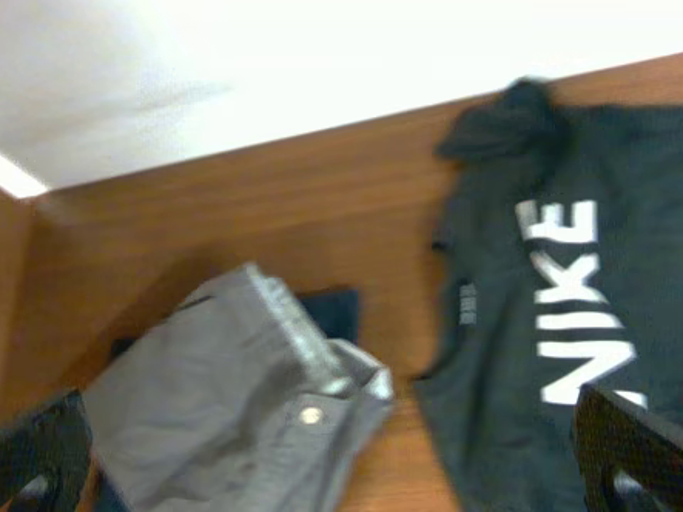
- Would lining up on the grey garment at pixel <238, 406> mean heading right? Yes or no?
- no
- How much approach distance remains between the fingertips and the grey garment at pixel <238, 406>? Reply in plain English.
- Projected onto the approach axis, the distance from the fingertips to the grey garment at pixel <238, 406> comes to 30.7 centimeters.
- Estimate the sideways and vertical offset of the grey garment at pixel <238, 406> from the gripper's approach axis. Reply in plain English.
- To line the gripper up with the grey garment at pixel <238, 406> in its own frame, it should move 9.8 centimeters left and 30.5 centimeters down.
